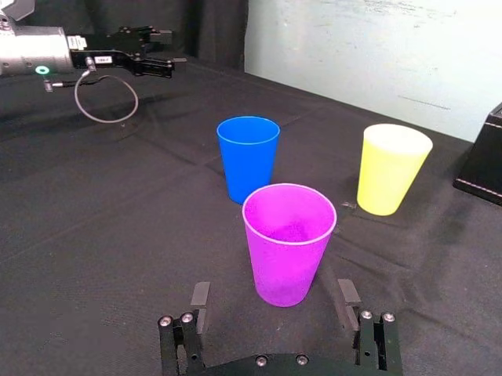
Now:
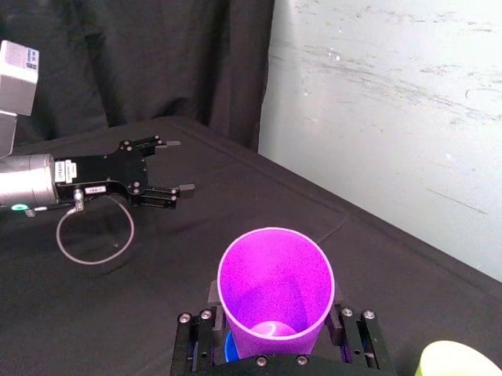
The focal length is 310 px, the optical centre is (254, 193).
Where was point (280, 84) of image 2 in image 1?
[261, 19]
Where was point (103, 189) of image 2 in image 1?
[110, 59]
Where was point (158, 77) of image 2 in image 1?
[145, 10]
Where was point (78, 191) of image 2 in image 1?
[89, 58]
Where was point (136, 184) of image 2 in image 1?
[137, 54]
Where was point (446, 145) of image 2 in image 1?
[412, 49]
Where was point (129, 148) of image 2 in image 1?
[127, 31]
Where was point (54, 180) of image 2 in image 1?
[69, 47]
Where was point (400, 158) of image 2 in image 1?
[373, 71]
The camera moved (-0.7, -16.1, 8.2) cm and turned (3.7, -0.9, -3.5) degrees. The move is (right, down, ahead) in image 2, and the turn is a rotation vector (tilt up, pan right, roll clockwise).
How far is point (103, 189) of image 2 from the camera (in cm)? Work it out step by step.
Match in image 1: (110, 59)
Lens distortion: small
Corrected for the turn = (110, 59) rotated by (-3.7, 0.9, 3.5) degrees = (127, 75)
Disparity in y = 75 - 189 = -114 px
Pixels from centre = 75 - 193 = -118 px
Depth = (focal length · move down - pixels from centre · move ahead) / disparity = (310 · (-16.1) - (-118) · 8.2) / (-114) = (-4991 - (-967.6)) / (-114) = -4023.4 / (-114) = 35.3 cm
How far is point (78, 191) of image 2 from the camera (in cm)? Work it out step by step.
Match in image 1: (89, 58)
Lens distortion: small
Corrected for the turn = (89, 58) rotated by (-3.7, 0.9, 3.5) degrees = (107, 73)
Disparity in y = 73 - 191 = -118 px
Pixels from centre = 73 - 193 = -120 px
Depth = (focal length · move down - pixels from centre · move ahead) / disparity = (310 · (-16.1) - (-120) · 8.2) / (-118) = (-4991 - (-984)) / (-118) = -4007 / (-118) = 34.0 cm
